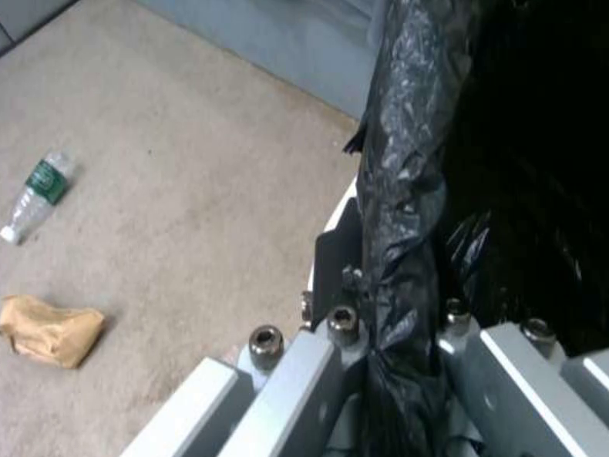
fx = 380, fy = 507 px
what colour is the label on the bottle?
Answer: green
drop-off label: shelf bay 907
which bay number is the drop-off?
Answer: bay 907
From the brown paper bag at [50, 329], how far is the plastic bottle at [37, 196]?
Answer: My estimate is 32.4 cm.
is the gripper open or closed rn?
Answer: closed on black plastic
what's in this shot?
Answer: A metal gripper holds the edge of a black plastic bag above a beige floor, where a clear bottle with a green label and a crumpled brown paper item are lying.
